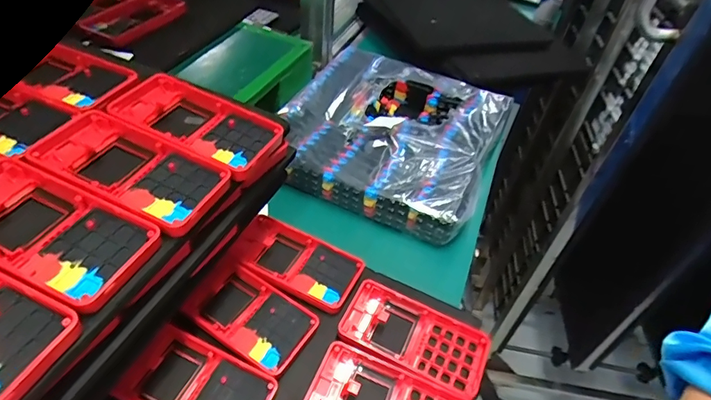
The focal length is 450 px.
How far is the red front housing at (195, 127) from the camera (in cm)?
35.1
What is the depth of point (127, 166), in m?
0.299
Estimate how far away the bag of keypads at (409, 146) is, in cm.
60.6
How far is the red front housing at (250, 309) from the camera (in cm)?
37.9
